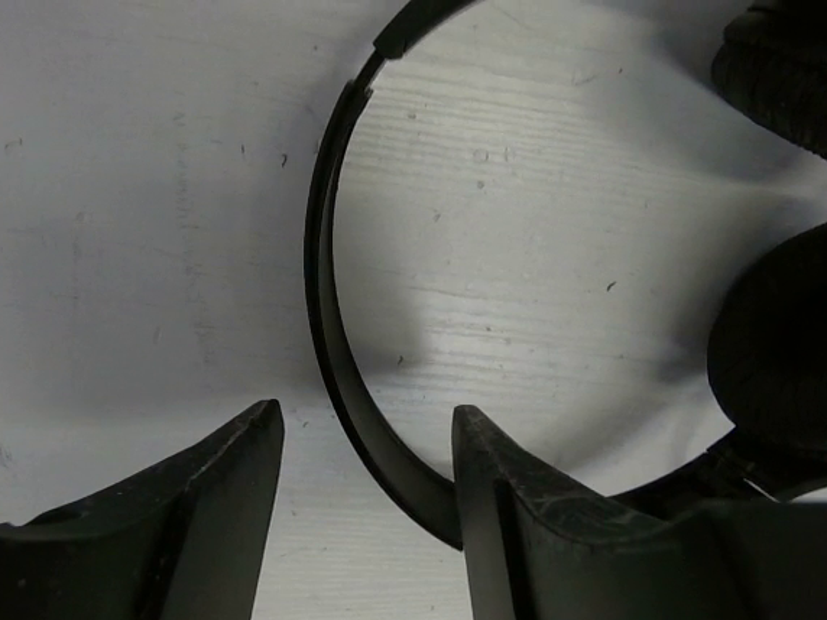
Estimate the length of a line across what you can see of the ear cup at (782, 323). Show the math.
Real span ~ 5.8 cm
Opposite edges: (782, 243), (782, 445)
Apparent span = 445 - 243 = 202 px
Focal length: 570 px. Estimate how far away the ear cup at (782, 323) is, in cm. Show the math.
Depth = focal length * real span / apparent span = 570 * 5.8 / 202 = 16.4 cm
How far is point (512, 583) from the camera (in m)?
0.075
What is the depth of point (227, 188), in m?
0.140
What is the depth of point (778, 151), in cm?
16.2
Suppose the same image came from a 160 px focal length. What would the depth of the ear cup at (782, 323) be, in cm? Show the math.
Depth = focal length * real span / apparent span = 160 * 5.8 / 202 = 4.6 cm
